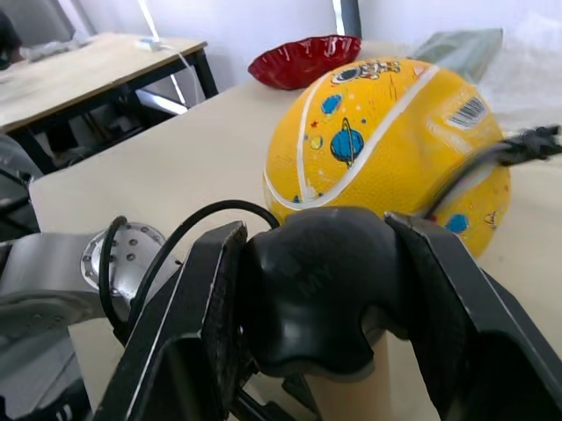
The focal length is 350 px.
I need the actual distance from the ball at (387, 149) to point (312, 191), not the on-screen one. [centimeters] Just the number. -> 4.9
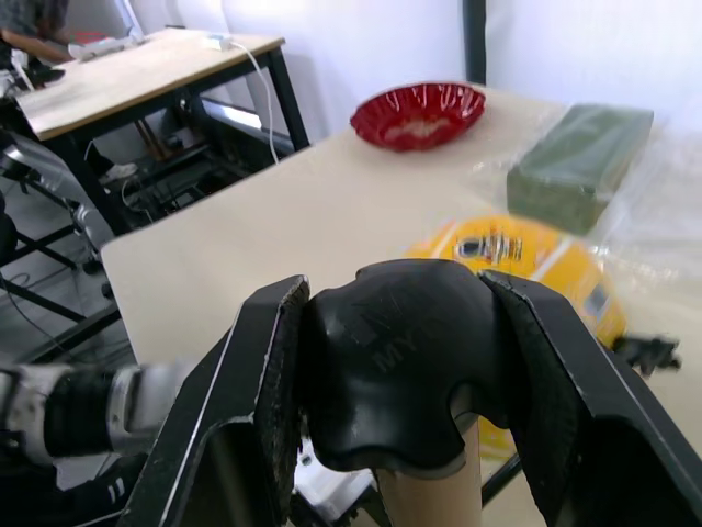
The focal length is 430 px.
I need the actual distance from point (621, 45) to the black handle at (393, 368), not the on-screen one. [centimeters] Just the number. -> 94.9
